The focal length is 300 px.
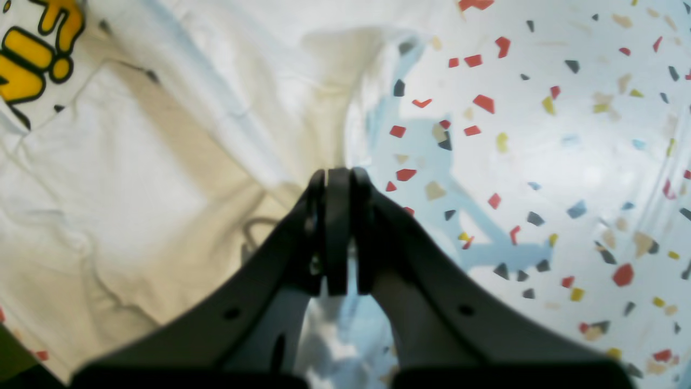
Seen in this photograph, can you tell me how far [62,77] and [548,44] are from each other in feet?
0.98

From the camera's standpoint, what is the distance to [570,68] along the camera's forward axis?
18.0 centimetres

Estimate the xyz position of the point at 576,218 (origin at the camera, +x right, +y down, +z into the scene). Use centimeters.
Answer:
(13.7, 1.4, 17.6)

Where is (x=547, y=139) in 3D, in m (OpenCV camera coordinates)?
(0.122, -0.034, 0.179)

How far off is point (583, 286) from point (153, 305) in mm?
254

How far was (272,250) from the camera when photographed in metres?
0.08

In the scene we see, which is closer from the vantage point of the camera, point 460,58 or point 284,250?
point 284,250

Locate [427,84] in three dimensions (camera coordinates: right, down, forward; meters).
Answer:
(0.050, -0.068, 0.183)

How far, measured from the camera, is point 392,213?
0.09 m

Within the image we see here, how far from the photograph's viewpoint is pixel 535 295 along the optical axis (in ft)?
0.57

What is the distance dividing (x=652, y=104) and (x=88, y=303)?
363mm

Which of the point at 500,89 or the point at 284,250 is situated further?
the point at 500,89

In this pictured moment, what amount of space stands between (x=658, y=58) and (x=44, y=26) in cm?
38.2

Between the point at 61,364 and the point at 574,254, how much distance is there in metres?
0.32

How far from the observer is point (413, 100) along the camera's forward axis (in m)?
0.18

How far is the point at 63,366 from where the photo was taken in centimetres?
17.7

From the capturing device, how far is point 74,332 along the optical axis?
177mm

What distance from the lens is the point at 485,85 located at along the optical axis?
0.18 m

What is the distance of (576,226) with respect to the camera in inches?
6.93

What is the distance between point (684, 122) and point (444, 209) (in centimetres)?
15.4

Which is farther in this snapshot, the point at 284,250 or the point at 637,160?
the point at 637,160
